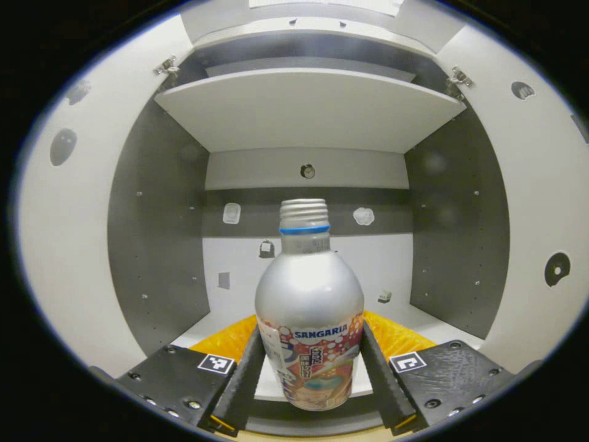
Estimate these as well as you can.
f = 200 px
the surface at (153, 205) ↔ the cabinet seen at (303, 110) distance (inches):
11.1
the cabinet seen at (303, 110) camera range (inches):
10.6
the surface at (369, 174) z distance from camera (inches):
15.8
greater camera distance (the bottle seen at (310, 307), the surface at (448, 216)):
surface at (448, 216)
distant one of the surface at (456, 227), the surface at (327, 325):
surface at (456, 227)
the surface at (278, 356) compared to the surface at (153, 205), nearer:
surface at (278, 356)
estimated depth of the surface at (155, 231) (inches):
9.4
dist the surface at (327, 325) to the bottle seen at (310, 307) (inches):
0.5
